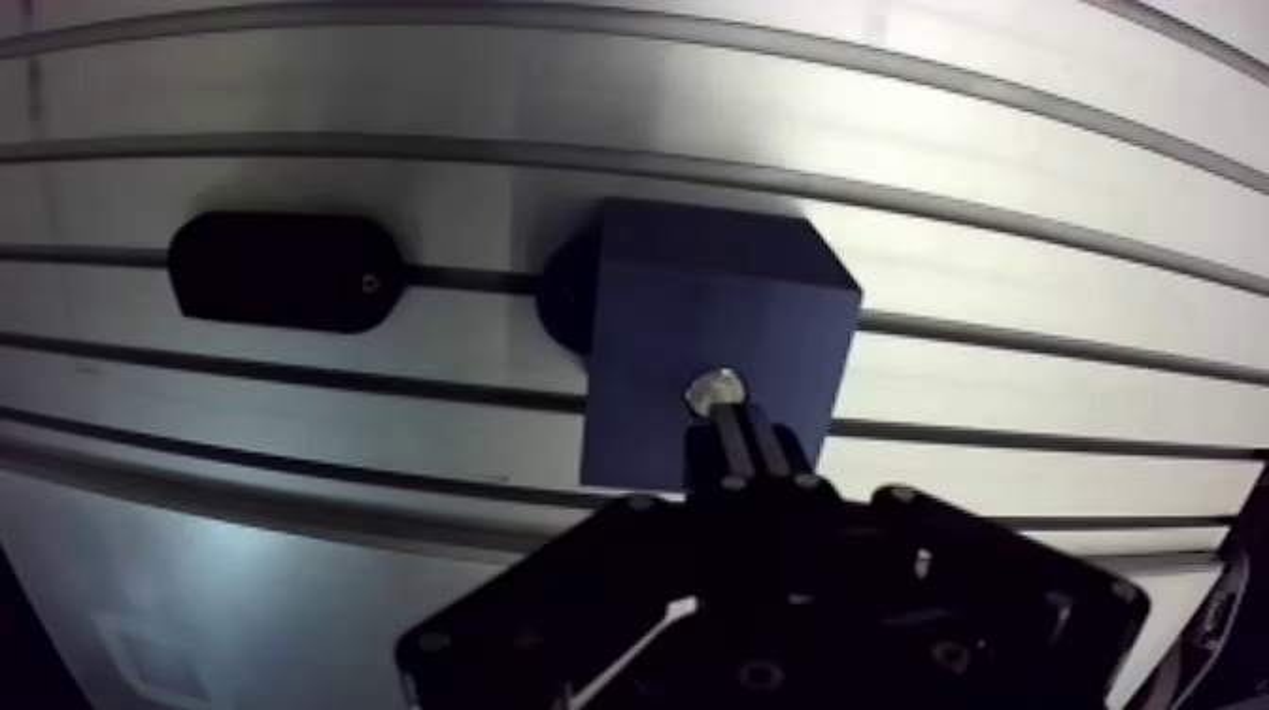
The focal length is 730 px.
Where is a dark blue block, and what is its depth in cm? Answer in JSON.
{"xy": [729, 291], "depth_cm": 19.5}
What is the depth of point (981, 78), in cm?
23.1
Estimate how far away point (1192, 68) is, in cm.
21.2
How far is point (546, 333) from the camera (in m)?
0.280
